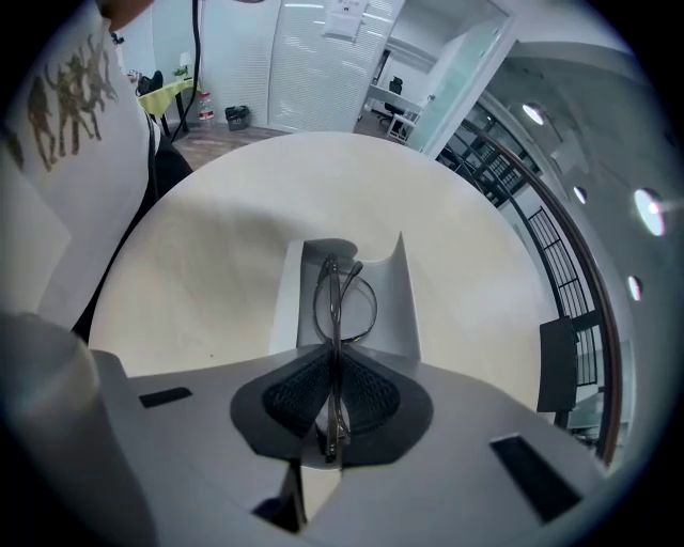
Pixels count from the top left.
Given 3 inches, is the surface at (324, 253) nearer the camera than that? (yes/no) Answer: No.
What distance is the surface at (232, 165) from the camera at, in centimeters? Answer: Somewhere near 17.0 centimeters.
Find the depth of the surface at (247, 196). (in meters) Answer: Close to 0.156 meters.
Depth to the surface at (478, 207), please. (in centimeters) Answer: It's roughly 31.3 centimeters from the lens.
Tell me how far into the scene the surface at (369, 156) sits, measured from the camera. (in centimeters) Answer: It's about 25.9 centimeters away.
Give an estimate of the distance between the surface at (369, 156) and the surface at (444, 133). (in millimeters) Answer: The distance is about 1909 millimeters.
